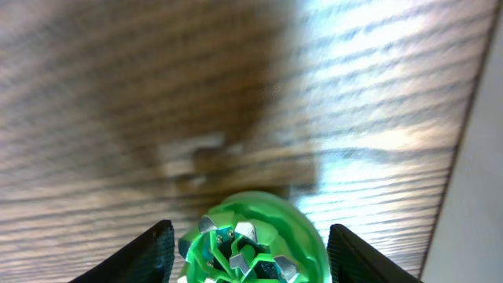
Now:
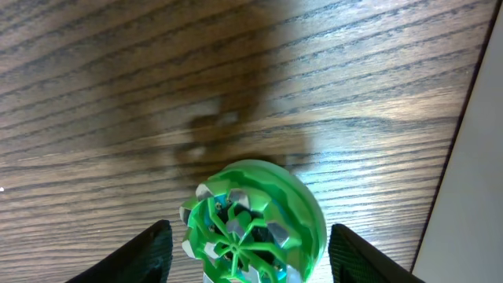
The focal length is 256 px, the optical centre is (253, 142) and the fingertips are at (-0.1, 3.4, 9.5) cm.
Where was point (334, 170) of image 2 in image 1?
[333, 200]
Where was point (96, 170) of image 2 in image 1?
[86, 203]
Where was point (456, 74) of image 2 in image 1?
[448, 107]
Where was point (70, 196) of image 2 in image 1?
[59, 229]
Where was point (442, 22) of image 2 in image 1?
[433, 59]
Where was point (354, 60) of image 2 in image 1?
[348, 95]
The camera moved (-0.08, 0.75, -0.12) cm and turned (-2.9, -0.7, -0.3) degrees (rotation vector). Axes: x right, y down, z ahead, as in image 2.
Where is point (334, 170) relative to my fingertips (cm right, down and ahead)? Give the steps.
Match in image 1: (333, 200)
Lens distortion: small
Corrected for the turn = (333, 200) rotated by (2.9, 0.7, 0.3) degrees = (335, 187)
Disparity in y = 187 − 170 = 17 px
Pixels from centre = 187 − 142 = 45 px
Depth = (focal length × move down − pixels from centre × move ahead) ÷ disparity = (256 × 0.75 − 45 × (-0.12)) ÷ 17 = (192 − (-5.4)) ÷ 17 = 197.4 ÷ 17 = 11.6 cm
Right of the camera = (x − centre x) × depth ÷ focal length = (334 − 253) × 11.6 ÷ 256 = 3.7 cm
Down from the camera = (y − centre y) × depth ÷ focal length = (170 − 142) × 11.6 ÷ 256 = 1.3 cm
Offset = (right, down, depth) − fingertips = (3.7, 1.3, 11.6) − (-0.1, 3.4, 9.5) = (3.8, -2.1, 2.1) cm
If I closed now, would that point be between the fingertips? no
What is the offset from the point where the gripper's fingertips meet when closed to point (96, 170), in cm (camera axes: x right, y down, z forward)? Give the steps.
Match in image 1: (86, 203)
Lens distortion: small
Corrected for the turn = (86, 203) rotated by (2.9, 0.7, 0.3) degrees = (92, 188)
Disparity in y = 188 − 170 = 18 px
Pixels from centre = 188 − 142 = 46 px
Depth = (focal length × move down − pixels from centre × move ahead) ÷ disparity = (256 × 0.75 − 46 × (-0.12)) ÷ 18 = (192 − (-5.52)) ÷ 18 = 197.52 ÷ 18 = 11.0 cm
Right of the camera = (x − centre x) × depth ÷ focal length = (96 − 253) × 11.0 ÷ 256 = -6.7 cm
Down from the camera = (y − centre y) × depth ÷ focal length = (170 − 142) × 11.0 ÷ 256 = 1.2 cm
Offset = (right, down, depth) − fingertips = (-6.7, 1.2, 11.0) − (-0.1, 3.4, 9.5) = (-6.6, -2.2, 1.5) cm
If I closed now, would that point be between the fingertips? no
